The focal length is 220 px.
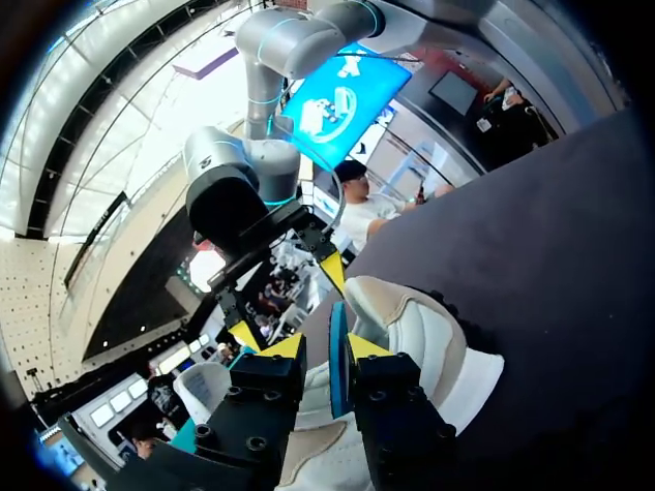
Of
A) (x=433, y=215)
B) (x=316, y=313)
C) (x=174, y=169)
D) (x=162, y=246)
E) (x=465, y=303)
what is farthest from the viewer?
(x=162, y=246)

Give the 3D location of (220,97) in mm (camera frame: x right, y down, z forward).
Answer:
(-2466, -3478, 3801)

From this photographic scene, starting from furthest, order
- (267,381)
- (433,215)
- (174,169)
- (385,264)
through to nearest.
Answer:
(174,169) > (385,264) > (433,215) > (267,381)

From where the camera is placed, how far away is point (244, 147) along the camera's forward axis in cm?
32.1

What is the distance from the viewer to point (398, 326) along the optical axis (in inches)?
3.92

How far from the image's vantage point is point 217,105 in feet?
12.971

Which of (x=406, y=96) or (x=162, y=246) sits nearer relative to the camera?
(x=406, y=96)

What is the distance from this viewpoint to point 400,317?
0.102 metres

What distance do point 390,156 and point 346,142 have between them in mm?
2459

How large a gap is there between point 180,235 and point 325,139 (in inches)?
202.01

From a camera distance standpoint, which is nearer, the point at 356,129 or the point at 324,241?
the point at 324,241

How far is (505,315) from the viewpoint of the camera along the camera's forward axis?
0.416 ft

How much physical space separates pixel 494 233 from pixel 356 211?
1183 millimetres

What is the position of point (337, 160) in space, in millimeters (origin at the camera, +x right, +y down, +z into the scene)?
(77, -629, 1538)

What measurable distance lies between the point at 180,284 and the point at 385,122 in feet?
20.734

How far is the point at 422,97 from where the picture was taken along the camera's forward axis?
4.318 ft

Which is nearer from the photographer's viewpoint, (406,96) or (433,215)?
(433,215)

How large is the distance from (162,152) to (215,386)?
19.930 ft

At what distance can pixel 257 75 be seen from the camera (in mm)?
328

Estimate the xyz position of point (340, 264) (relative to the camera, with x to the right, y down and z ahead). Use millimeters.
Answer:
(12, 16, 189)

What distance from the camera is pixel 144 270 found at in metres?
4.319

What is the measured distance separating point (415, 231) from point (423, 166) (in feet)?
8.130

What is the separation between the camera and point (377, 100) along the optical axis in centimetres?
129.6
